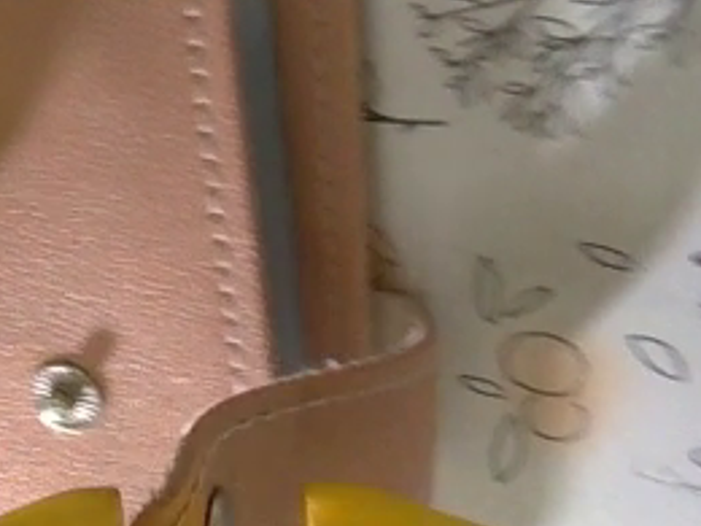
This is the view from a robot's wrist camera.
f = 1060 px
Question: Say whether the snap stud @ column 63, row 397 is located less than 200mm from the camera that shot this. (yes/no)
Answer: yes

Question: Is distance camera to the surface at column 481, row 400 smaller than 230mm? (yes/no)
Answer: yes

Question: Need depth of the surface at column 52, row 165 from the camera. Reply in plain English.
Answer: The camera is 112mm from the surface at column 52, row 165.

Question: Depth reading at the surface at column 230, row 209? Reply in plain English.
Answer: The surface at column 230, row 209 sits about 109mm away.

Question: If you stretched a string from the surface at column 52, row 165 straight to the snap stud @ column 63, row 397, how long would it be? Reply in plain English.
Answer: 29mm

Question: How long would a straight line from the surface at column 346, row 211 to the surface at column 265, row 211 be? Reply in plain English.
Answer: The distance is about 11mm.

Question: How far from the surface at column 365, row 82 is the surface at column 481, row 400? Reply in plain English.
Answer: About 39mm.

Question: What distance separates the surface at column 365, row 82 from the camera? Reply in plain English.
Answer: Around 117mm.

